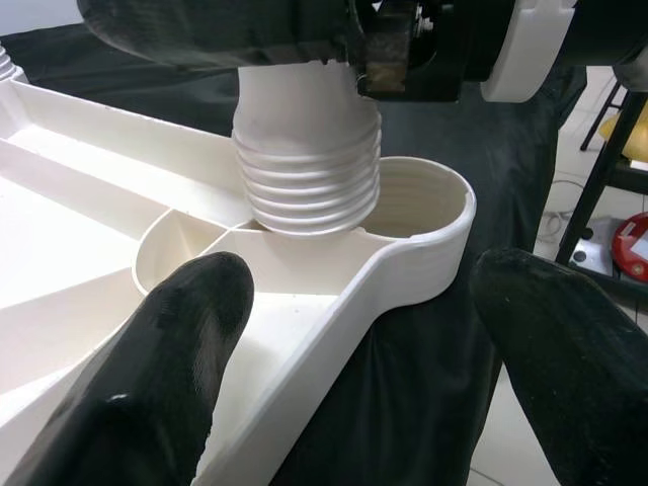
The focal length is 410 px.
What's the distance from my viewpoint to pixel (517, 321)? (Unit: millimetres) 81 mm
Estimate how far from the lens pixel (509, 360) is. (Unit: millimetres) 85 mm
Of pixel (191, 330) and pixel (200, 265), which one is farther from the camera? pixel (200, 265)
How far off is pixel (323, 153) from whoever took this picture? (Unit: millimetres) 132 mm
farther from camera: pixel (66, 210) or pixel (323, 210)? pixel (66, 210)
If you stretched a string from pixel (509, 360) straight to pixel (323, 210), how long would it be? (Unit: millimetres) 78 mm
Estimate the distance that separates pixel (66, 210) and pixel (323, 153). (Unit: millimetres) 197 mm
